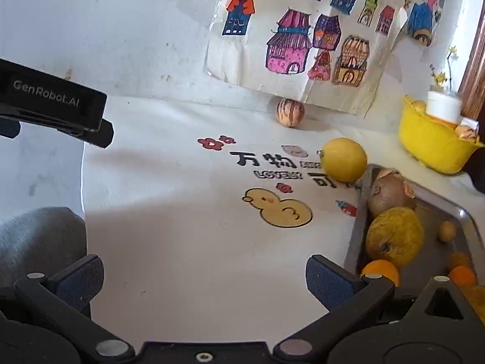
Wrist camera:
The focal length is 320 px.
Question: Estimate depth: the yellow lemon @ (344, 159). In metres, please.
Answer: I'd say 0.352 m.

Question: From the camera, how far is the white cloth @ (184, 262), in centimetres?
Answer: Approximately 21.9 cm.

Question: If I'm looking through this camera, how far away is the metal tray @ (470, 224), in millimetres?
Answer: About 335 mm.

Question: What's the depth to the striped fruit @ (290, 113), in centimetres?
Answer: Somewhere near 47.4 cm.

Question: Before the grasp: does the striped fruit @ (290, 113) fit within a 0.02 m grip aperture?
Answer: no

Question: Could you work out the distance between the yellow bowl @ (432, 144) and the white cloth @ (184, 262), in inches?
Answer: 21.0 in

